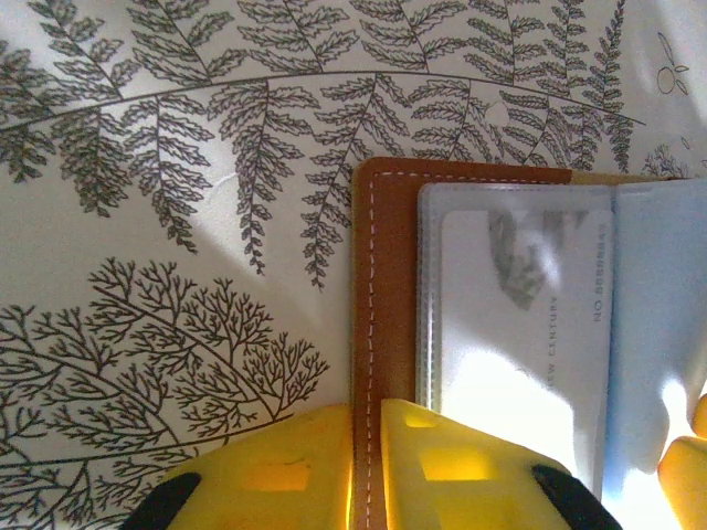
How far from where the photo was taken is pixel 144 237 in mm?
73

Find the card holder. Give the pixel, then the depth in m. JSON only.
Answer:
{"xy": [387, 276], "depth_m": 0.090}

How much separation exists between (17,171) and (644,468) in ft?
0.527

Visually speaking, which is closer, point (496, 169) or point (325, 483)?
point (325, 483)

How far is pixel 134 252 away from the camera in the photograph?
2.88 inches

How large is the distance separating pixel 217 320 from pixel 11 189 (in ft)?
0.124

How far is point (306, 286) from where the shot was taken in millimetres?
87

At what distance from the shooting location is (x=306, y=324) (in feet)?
0.287

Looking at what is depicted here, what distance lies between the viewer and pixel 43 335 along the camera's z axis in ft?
0.225

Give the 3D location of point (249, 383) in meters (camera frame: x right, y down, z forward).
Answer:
(-0.021, 0.023, 0.084)

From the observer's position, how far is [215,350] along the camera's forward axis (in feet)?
0.264

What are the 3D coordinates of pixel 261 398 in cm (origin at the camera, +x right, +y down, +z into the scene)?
(-1.9, 2.6, 8.5)

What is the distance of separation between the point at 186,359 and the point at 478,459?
0.054 m

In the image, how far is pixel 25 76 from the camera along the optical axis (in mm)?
65

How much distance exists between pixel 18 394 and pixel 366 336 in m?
0.060

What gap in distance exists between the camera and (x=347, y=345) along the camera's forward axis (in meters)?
0.092

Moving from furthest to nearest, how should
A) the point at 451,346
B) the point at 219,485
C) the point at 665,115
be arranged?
the point at 665,115 → the point at 451,346 → the point at 219,485

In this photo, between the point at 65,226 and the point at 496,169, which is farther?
the point at 496,169
